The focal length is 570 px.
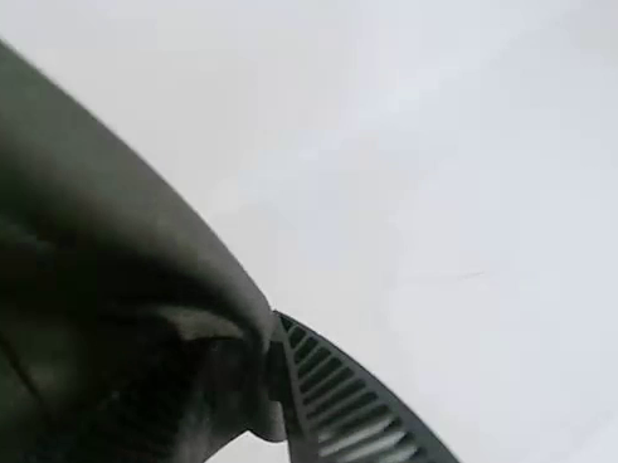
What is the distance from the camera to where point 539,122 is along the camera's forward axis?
0.52m

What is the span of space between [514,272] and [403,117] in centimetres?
16.3

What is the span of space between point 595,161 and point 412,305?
207 millimetres

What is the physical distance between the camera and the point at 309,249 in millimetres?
462

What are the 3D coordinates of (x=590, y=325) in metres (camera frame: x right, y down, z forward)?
(0.208, 0.069, 0.441)

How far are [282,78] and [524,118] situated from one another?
0.23m

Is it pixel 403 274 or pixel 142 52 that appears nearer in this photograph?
pixel 142 52

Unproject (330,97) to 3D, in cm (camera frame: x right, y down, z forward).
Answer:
(1.8, -11.0, 46.4)

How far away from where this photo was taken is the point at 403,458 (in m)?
0.09

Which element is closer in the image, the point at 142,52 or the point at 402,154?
the point at 142,52

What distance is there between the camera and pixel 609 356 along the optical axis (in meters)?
0.43

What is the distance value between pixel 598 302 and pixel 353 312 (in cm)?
18.3

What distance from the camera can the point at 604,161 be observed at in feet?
1.64

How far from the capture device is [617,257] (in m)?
0.46

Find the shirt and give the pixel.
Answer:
[3,224]

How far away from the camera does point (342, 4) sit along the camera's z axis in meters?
0.41

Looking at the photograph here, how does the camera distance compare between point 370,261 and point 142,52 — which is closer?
point 142,52

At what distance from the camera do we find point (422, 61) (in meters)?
0.49
